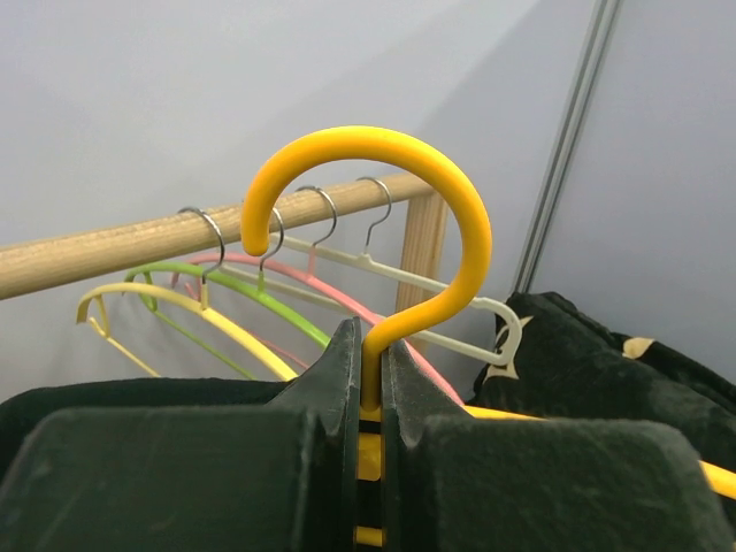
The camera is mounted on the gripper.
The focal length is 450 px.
1. So how far away from us is the point at (x=119, y=58) in this picture, in m?
0.428
2. So how far away from us is the point at (x=300, y=181) in this picture, in m?
0.587
3. So how far away from us is the point at (x=68, y=246) in this picture, in m?
0.251
4. So how far away from us is the point at (x=690, y=436) in this picture, in m?
0.552
5. So how far away from us is the point at (x=664, y=29) in this picture, in m?
0.658
6. So how far away from us is the point at (x=648, y=258) in this picture, in m?
0.734
7. I'd like the distance from the camera to the point at (x=155, y=56). (in m)
0.443
